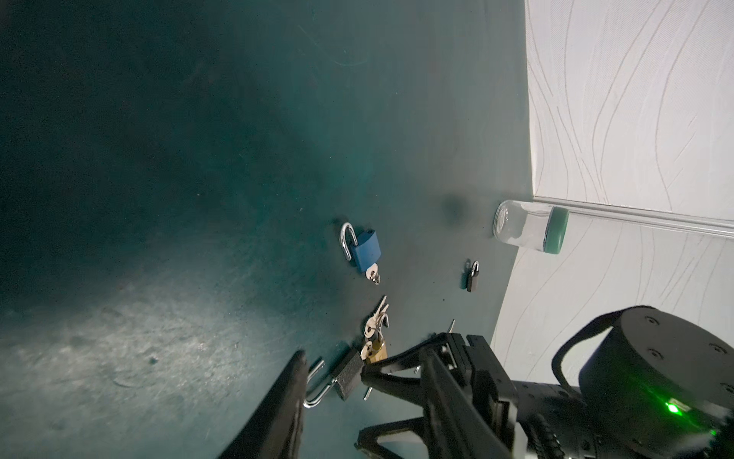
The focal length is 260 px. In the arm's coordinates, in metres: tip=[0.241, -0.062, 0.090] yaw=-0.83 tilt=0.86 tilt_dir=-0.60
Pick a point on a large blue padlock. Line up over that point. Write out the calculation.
Large blue padlock: pixel (365, 246)
Spot straight below the gripper: (248, 285)
Error right in the picture ≈ 0.090 m
Error up in the picture ≈ -0.002 m
Picture right, in the arm's axes = (cos(yaw), sin(yaw)) = (cos(-0.83), sin(-0.83)) = (0.675, -0.738)
Picture up, in the arm's axes = (-sin(yaw), cos(yaw)) = (0.738, 0.675)
Move = error right × picture right + error up × picture up = 0.090 × (0.675, -0.738) + (-0.002) × (0.738, 0.675) = (0.059, -0.068) m
New position = tip + move = (0.241, -0.062) + (0.059, -0.068) = (0.300, -0.130) m
Distance to move = √(0.059² + (-0.068)²) = 0.090 m
Already lined up (within 0.02 m)? 0.090 ≥ 0.02, so no
